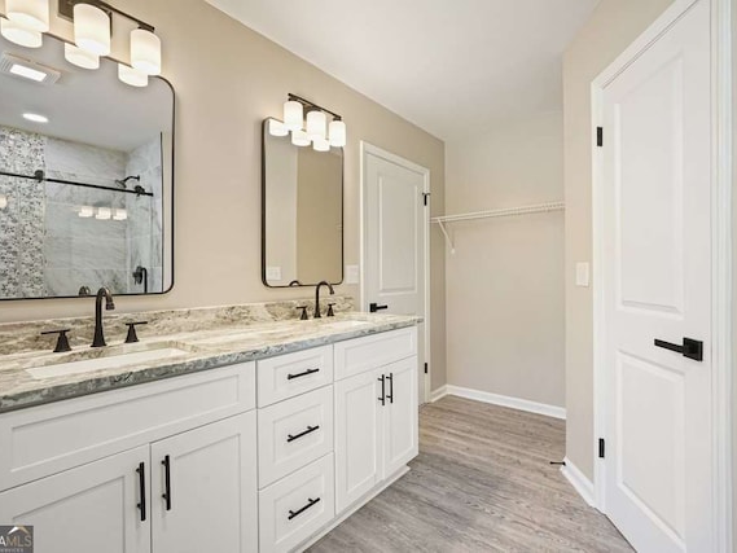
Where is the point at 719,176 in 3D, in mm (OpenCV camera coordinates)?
(1063, -302, 1177)

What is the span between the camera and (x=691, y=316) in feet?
4.28

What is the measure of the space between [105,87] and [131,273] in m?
0.76

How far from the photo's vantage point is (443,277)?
3.76m

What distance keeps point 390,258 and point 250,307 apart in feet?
4.53

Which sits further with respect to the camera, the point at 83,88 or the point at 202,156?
the point at 202,156

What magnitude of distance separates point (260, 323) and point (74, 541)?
1158 mm

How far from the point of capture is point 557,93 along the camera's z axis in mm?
2833

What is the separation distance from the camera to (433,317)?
360 cm

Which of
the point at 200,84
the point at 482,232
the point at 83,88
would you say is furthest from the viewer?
the point at 482,232

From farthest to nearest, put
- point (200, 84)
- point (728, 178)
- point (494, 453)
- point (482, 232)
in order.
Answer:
1. point (482, 232)
2. point (494, 453)
3. point (200, 84)
4. point (728, 178)

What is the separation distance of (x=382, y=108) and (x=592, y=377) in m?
2.35

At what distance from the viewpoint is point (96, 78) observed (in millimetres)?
1520

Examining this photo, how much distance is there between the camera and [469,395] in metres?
3.61

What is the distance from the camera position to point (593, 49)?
1955 millimetres

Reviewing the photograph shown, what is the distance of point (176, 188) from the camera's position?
1.74m

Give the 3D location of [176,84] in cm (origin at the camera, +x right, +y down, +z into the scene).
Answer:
(-88, -87, 175)

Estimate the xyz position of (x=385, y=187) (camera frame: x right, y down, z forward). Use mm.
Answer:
(132, -704, 3041)

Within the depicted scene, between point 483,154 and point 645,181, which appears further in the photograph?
point 483,154

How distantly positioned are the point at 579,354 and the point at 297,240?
1.71 metres

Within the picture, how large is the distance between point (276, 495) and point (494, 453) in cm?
159

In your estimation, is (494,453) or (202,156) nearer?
(202,156)

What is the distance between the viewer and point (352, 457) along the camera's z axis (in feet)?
6.02
